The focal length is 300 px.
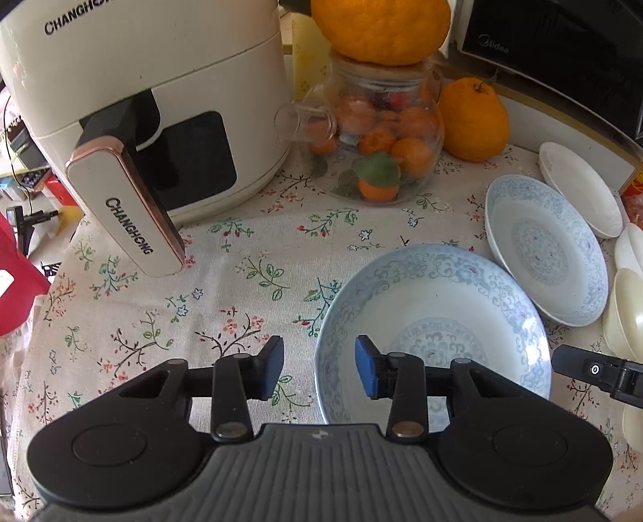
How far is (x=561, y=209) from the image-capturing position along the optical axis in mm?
263

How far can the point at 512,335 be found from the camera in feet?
0.65

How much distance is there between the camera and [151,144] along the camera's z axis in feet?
0.54

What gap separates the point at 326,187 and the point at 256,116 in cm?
9.7

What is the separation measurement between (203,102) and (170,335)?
0.17 metres

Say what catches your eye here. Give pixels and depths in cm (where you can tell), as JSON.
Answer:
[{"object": "microwave", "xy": [563, 52]}, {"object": "large orange", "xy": [382, 28], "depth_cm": 13.0}, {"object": "white plate", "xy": [579, 188]}, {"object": "white air fryer", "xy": [140, 100], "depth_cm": 13.4}]

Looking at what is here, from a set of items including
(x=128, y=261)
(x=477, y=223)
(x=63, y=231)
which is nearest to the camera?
(x=128, y=261)

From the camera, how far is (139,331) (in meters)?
0.21

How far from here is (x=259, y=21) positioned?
0.14m

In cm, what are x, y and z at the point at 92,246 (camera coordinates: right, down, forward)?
(-23.4, -2.8, 24.4)

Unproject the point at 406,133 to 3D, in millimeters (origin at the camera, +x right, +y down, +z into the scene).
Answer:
(77, -124, 235)

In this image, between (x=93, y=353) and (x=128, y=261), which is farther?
(x=128, y=261)

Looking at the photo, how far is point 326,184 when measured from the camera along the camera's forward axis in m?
0.27

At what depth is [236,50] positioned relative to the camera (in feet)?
0.47

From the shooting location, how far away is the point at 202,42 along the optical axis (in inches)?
5.00

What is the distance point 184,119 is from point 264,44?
0.251 ft

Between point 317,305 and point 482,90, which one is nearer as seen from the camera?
point 317,305

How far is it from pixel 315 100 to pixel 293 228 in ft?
0.35
